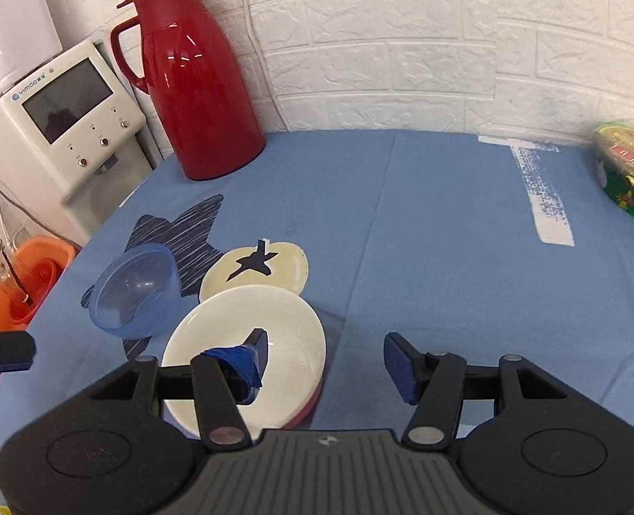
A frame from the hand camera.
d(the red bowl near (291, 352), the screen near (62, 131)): 52.0 centimetres.
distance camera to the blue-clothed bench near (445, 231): 29.6 centimetres.
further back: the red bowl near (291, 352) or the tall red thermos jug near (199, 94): The tall red thermos jug.
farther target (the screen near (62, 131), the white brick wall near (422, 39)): The screen.
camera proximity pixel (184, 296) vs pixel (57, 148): Pixel (184, 296).
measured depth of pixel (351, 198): 35.5 centimetres.
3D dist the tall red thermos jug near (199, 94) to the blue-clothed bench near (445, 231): 34.1 centimetres.
